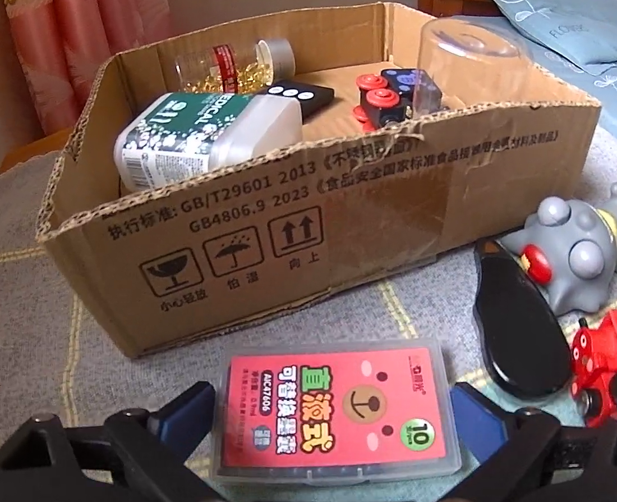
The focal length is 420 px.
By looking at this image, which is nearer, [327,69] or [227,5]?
[327,69]

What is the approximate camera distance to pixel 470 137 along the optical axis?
0.150 m

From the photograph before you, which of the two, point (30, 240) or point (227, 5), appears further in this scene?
point (227, 5)

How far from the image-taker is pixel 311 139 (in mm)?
250

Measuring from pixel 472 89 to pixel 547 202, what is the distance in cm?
6.4

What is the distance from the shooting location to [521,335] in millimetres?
153

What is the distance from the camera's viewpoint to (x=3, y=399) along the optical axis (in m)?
0.155

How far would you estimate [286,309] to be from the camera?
18.1 cm

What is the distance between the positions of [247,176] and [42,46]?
44.6 cm

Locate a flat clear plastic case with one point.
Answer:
(339, 412)

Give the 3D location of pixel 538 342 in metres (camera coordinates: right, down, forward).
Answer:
(0.094, 0.036, 0.150)

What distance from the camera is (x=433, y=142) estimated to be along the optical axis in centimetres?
14.6

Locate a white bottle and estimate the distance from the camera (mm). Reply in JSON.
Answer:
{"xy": [210, 131], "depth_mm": 186}

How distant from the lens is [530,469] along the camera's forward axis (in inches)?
2.53

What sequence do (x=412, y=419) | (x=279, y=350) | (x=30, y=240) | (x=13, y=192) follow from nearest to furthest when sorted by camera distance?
(x=412, y=419) → (x=279, y=350) → (x=30, y=240) → (x=13, y=192)

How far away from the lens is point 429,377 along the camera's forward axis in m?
0.143

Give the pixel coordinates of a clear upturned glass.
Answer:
[468,58]

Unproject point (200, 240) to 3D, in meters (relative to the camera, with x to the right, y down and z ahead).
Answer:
(-0.037, -0.004, 0.140)

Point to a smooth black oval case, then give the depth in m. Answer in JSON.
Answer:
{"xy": [518, 339], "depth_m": 0.152}

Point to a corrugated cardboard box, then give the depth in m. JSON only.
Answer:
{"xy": [282, 249], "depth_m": 0.158}

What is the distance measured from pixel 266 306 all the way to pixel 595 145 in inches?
11.89

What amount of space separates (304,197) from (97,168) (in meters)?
0.123
